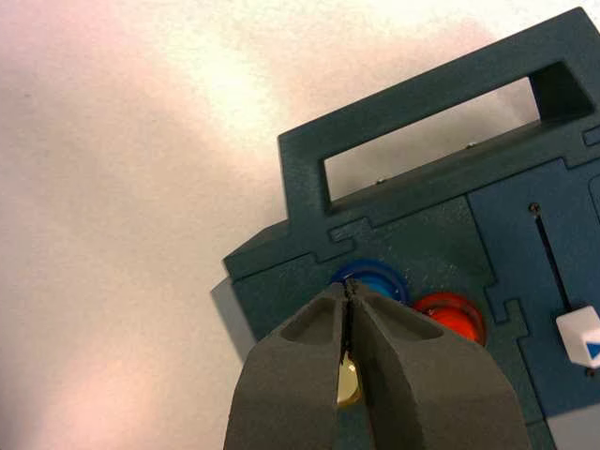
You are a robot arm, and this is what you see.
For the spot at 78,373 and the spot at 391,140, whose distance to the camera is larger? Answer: The spot at 78,373.
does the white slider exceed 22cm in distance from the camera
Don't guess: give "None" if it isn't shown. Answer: Nope.
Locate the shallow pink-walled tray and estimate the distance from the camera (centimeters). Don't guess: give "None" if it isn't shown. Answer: None
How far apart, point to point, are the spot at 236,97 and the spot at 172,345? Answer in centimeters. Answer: 16.9cm.
